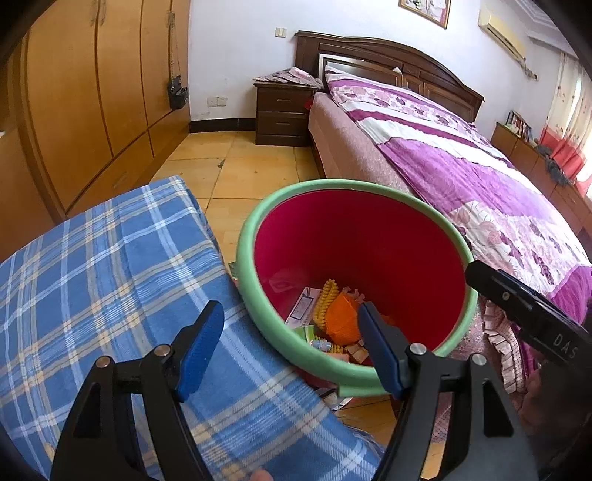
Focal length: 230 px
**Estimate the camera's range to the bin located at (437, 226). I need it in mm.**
about 241 millimetres

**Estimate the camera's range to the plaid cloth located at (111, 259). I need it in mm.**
about 197 millimetres

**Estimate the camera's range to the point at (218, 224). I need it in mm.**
about 1049 millimetres

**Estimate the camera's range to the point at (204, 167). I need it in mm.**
about 1398 millimetres

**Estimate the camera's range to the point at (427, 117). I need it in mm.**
about 1276 millimetres

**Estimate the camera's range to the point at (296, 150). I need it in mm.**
about 1674 millimetres

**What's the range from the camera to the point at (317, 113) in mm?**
about 1280 millimetres

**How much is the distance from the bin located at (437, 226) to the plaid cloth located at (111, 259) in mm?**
about 389 millimetres

